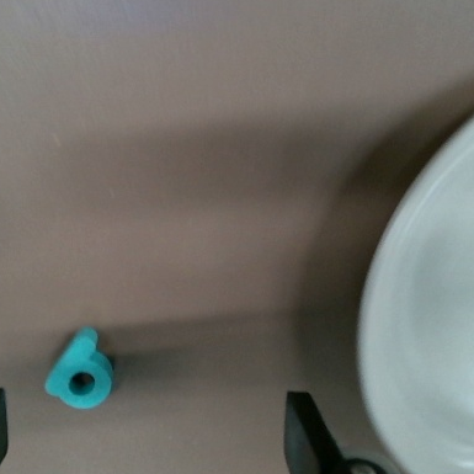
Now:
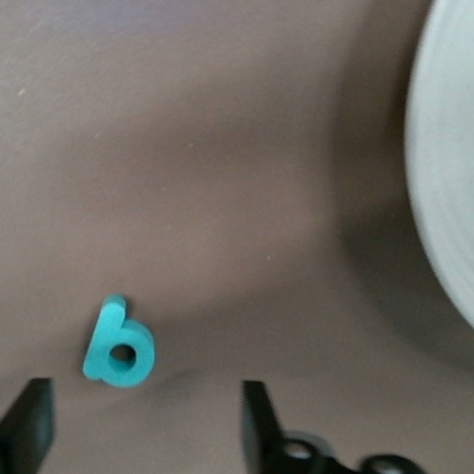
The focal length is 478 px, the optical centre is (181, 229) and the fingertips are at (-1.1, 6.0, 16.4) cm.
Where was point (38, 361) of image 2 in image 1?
[9, 363]
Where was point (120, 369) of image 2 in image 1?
[77, 392]
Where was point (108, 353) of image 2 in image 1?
[70, 377]
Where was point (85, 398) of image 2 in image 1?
[42, 409]
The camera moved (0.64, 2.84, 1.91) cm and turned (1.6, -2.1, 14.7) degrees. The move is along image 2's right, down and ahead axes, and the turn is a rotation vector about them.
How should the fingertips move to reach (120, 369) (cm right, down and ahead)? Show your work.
In image 1: (77, 392)
Lens distortion: small
With the camera's turn undone = (77, 392) rotated by (-1.6, 2.1, -14.7) degrees = (141, 425)
Parallax in y = 425 - 369 = 56 px
Pixels from centre = 425 - 229 = 196 px
Depth = (focal length · move down - pixels from centre · move ahead) / parallax = (478 · 2.84 - 196 · 1.91) / 56 = (1357.52 - 374.36) / 56 = 983.16 / 56 = 17.6 cm
Right of the camera = (x - centre x) · depth / focal length = (120 - 181) · 17.6 / 478 = -2.2 cm
Down from the camera = (y - centre y) · depth / focal length = (369 - 229) · 17.6 / 478 = 5.2 cm
Offset = (right, down, depth) - fingertips = (-2.2, 5.2, 17.6) - (-1.1, 6.0, 16.4) = (-1.1, -0.8, 1.2) cm
If I closed now, would that point be between the fingertips? maybe
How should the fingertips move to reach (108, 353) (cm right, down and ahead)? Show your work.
In image 1: (70, 377)
Lens distortion: small
With the camera's turn undone = (70, 377) rotated by (-1.6, 2.1, -14.7) degrees = (130, 412)
Parallax in y = 412 - 353 = 59 px
Pixels from centre = 412 - 229 = 183 px
Depth = (focal length · move down - pixels from centre · move ahead) / parallax = (478 · 2.84 - 183 · 1.91) / 59 = (1357.52 - 349.53) / 59 = 1007.99 / 59 = 17.1 cm
Right of the camera = (x - centre x) · depth / focal length = (108 - 181) · 17.1 / 478 = -2.6 cm
Down from the camera = (y - centre y) · depth / focal length = (353 - 229) · 17.1 / 478 = 4.4 cm
Offset = (right, down, depth) - fingertips = (-2.6, 4.4, 17.1) - (-1.1, 6.0, 16.4) = (-1.5, -1.6, 0.7) cm
If I closed now, would that point be between the fingertips? maybe
